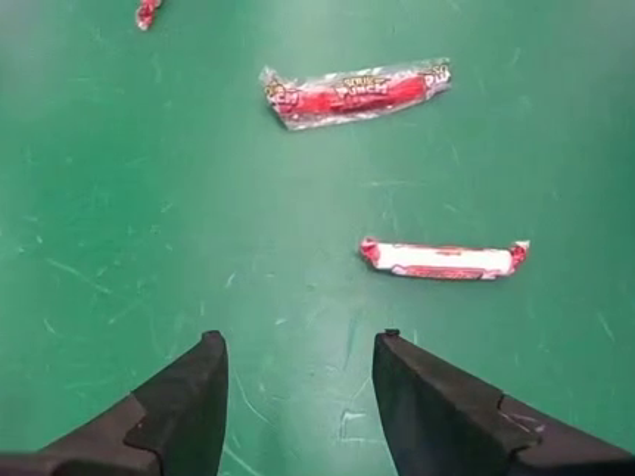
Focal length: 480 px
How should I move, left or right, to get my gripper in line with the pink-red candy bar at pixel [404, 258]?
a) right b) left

a)

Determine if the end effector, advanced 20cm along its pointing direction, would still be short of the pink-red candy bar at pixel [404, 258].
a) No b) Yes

a)

